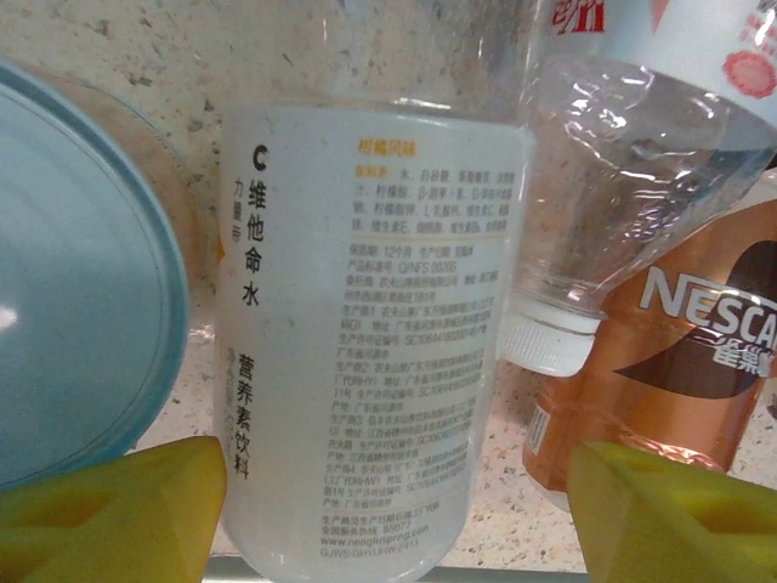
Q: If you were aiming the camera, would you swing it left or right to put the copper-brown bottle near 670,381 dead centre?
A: Right.
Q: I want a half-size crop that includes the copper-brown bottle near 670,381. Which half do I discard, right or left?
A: Left.
